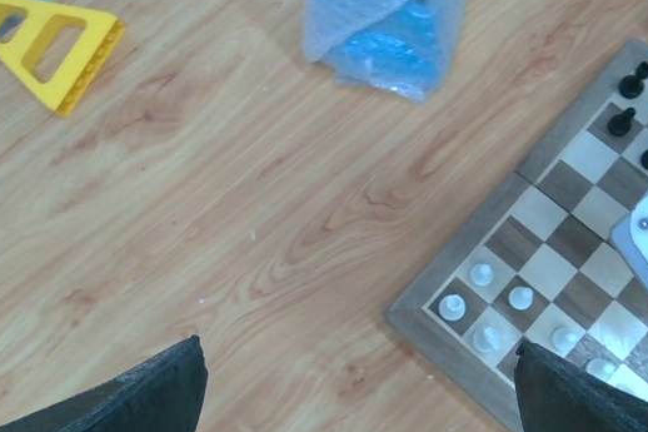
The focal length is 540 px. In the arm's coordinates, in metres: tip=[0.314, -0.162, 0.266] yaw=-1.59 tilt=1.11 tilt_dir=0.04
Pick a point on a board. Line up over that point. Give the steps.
Board: pixel (544, 219)
Spot straight below the gripper: (399, 387)
Gap right in the image ~ 0.105 m
Gap up in the image ~ 0.117 m
Image right, in the arm's axes = (cos(yaw), sin(yaw)) = (cos(-1.59), sin(-1.59)) = (-0.019, -1.000)
Image up, in the arm's axes = (-sin(yaw), cos(yaw)) = (1.000, -0.019)
Move = gap right * image right + gap up * image up = 0.105 * (-0.019, -1.000) + 0.117 * (1.000, -0.019) = (0.115, -0.107) m
Goal = tip + move = (0.314, -0.162) + (0.115, -0.107) = (0.429, -0.269) m
Distance to move = sqrt(0.115**2 + (-0.107)**2) = 0.157 m
Lined up before the move (within 0.02 m)? 0.157 >= 0.02, so no
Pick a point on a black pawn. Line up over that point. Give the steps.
Black pawn: pixel (629, 88)
Spot straight below the gripper: (399, 387)
Gap right in the image ~ 0.169 m
Gap up in the image ~ 0.214 m
Image right, in the arm's axes = (cos(yaw), sin(yaw)) = (cos(-1.59), sin(-1.59)) = (-0.019, -1.000)
Image up, in the arm's axes = (-sin(yaw), cos(yaw)) = (1.000, -0.019)
Move = gap right * image right + gap up * image up = 0.169 * (-0.019, -1.000) + 0.214 * (1.000, -0.019) = (0.211, -0.173) m
Goal = tip + move = (0.314, -0.162) + (0.211, -0.173) = (0.525, -0.335) m
Distance to move = sqrt(0.211**2 + (-0.173)**2) = 0.273 m
Lined up before the move (within 0.02 m)? 0.273 >= 0.02, so no
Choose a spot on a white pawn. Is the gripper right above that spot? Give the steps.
White pawn: pixel (453, 304)
Spot straight below the gripper: (399, 387)
Gap right in the image ~ 0.038 m
Gap up in the image ~ 0.056 m
Image right, in the arm's axes = (cos(yaw), sin(yaw)) = (cos(-1.59), sin(-1.59)) = (-0.019, -1.000)
Image up, in the arm's axes = (-sin(yaw), cos(yaw)) = (1.000, -0.019)
Move = gap right * image right + gap up * image up = 0.038 * (-0.019, -1.000) + 0.056 * (1.000, -0.019) = (0.055, -0.039) m
Goal = tip + move = (0.314, -0.162) + (0.055, -0.039) = (0.369, -0.201) m
Distance to move = sqrt(0.055**2 + (-0.039)**2) = 0.067 m
Lined up (within 0.02 m)? 0.067 >= 0.02, so no
